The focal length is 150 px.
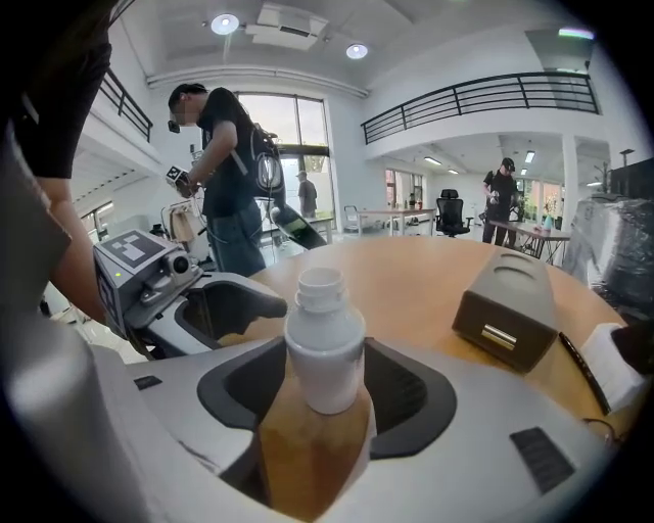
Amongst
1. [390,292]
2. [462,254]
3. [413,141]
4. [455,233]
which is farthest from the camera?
[413,141]

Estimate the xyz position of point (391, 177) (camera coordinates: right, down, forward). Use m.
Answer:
(3.506, -4.423, 7.332)

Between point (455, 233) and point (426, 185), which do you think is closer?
point (455, 233)

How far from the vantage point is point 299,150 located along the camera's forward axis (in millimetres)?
5121

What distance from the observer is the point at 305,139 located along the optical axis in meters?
5.061

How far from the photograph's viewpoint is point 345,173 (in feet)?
19.486

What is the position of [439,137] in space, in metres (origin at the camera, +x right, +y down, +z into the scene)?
(3.454, -3.727, 3.302)

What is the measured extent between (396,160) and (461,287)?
9.078 meters

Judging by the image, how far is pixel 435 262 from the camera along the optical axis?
497 mm

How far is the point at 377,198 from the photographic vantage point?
7080 mm

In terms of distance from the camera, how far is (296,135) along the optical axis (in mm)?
4862

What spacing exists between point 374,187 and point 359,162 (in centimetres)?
139.5

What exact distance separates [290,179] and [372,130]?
4.113m

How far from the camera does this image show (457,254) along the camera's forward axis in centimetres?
53.0

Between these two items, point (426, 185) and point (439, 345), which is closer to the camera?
point (439, 345)

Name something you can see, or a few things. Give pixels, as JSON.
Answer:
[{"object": "spray bottle", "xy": [325, 343]}]

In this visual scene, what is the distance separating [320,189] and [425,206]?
7.051 m

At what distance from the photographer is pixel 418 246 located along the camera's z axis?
671mm
